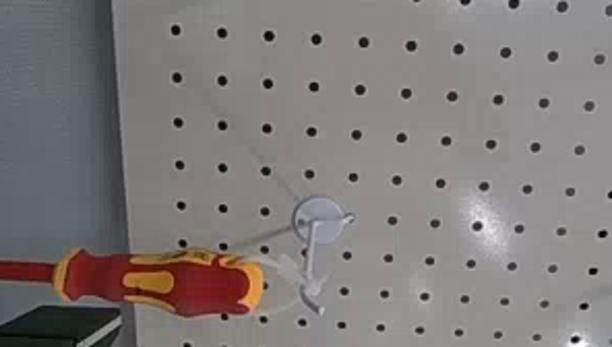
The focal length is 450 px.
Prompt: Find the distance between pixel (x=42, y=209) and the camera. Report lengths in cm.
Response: 36 cm.

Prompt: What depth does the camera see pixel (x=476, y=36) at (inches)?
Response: Somewhere near 10 in.

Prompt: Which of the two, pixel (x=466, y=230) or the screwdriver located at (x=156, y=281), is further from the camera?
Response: Pixel (x=466, y=230), by depth.

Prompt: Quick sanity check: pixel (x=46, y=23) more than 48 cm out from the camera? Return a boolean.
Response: False

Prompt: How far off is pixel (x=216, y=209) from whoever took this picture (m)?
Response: 0.31 m, roughly.

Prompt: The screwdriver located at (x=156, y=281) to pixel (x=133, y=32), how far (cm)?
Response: Straight line: 16 cm.

